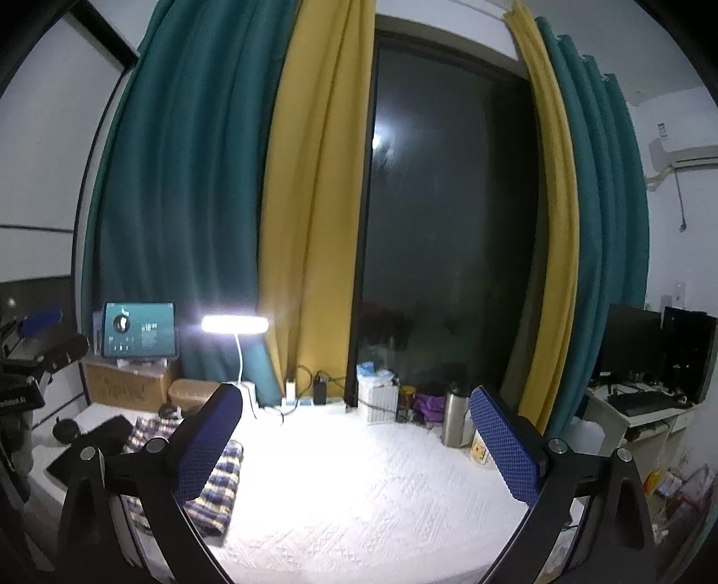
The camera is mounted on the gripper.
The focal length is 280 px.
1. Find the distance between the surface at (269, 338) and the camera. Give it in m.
That's 0.691m.
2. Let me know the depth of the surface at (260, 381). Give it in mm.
717mm or so.
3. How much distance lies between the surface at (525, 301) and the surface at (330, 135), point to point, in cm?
Just about 77.8cm.
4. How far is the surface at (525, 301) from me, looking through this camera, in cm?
Roughly 79.9cm.
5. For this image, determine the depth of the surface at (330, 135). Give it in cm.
Around 61.8cm.
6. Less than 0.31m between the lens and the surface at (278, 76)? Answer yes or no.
No.
